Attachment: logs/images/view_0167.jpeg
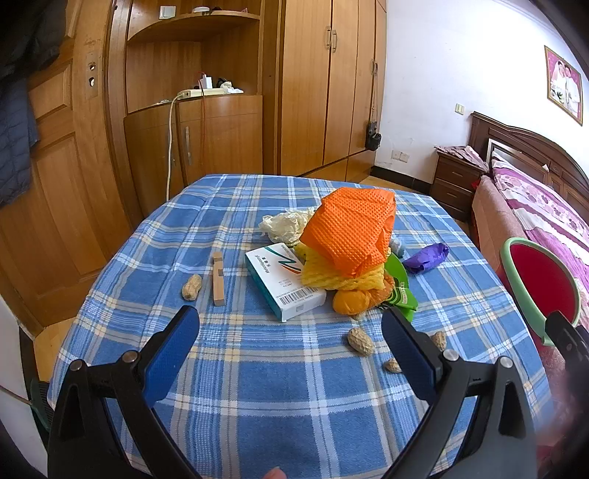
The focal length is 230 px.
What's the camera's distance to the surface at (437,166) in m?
1.503m
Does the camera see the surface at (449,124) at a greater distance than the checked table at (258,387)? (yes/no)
yes
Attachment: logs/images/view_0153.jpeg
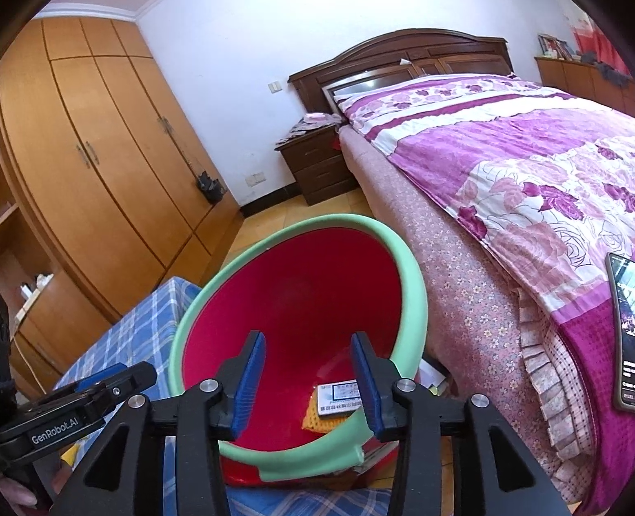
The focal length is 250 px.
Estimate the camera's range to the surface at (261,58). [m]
1.491m
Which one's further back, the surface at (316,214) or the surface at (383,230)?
the surface at (316,214)
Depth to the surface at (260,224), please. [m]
2.036m
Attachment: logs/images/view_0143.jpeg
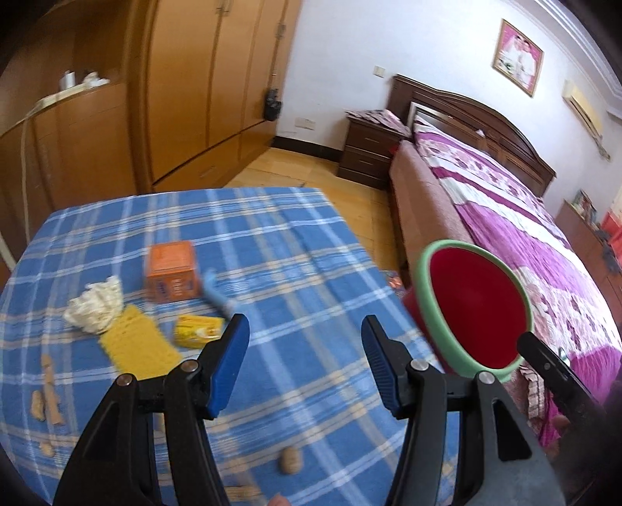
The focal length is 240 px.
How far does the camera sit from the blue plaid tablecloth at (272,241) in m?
0.315m
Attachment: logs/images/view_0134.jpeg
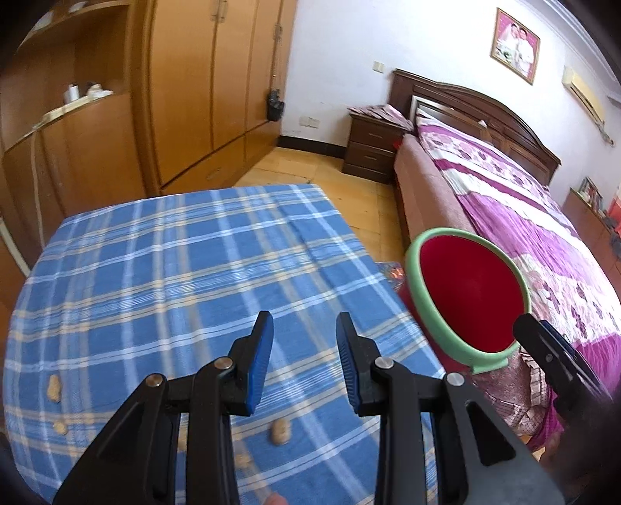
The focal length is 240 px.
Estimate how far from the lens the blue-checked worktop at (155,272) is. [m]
0.261m
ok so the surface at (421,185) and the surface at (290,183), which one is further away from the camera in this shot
the surface at (290,183)
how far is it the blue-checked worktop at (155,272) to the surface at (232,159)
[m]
1.244m
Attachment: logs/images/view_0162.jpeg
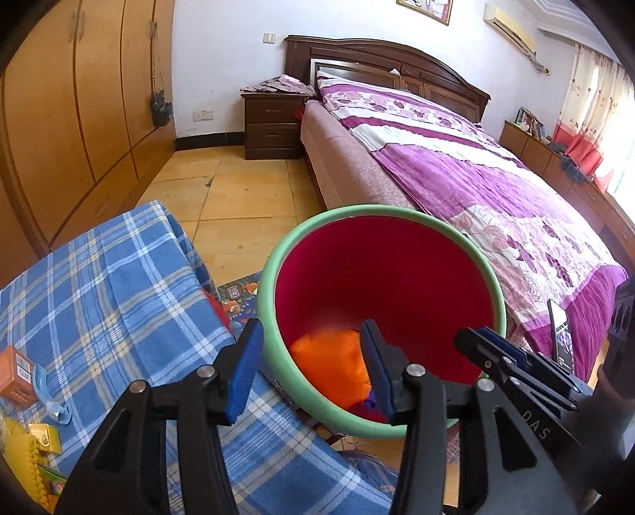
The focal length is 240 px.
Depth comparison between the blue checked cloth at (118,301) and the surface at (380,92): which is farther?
the surface at (380,92)
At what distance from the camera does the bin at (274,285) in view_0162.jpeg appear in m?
0.193m
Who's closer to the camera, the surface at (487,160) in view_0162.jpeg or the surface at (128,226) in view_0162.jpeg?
the surface at (128,226) in view_0162.jpeg
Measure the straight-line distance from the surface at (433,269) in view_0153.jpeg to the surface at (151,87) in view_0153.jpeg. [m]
2.152m
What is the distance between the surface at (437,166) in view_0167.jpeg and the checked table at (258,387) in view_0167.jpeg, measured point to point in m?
1.976m
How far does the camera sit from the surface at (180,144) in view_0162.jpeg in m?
1.687m
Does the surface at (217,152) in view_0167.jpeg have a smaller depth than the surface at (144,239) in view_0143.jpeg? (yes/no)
no
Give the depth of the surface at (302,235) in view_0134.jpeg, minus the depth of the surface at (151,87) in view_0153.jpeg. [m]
-0.927m
